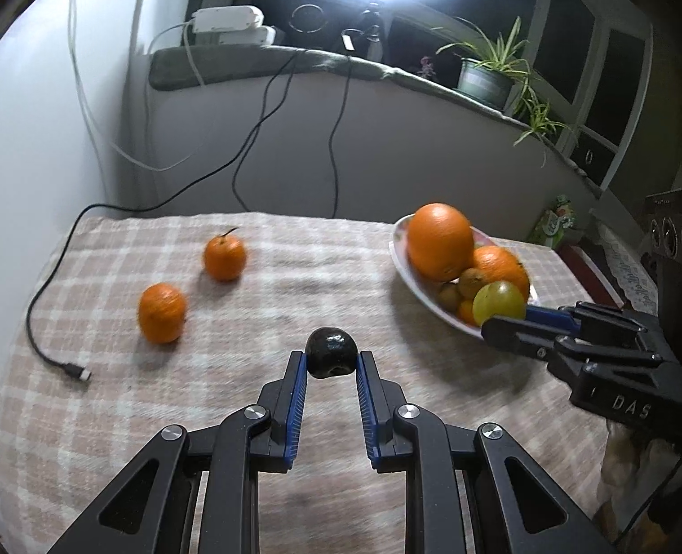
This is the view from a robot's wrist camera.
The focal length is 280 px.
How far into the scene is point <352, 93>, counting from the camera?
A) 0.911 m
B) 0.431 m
B)
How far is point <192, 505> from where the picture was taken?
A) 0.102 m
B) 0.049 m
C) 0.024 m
B)
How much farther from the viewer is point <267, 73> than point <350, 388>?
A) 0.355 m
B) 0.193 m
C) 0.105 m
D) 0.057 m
B)
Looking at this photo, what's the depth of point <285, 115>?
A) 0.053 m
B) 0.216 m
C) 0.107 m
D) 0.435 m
D)
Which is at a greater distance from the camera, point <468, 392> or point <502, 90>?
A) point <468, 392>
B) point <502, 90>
B)
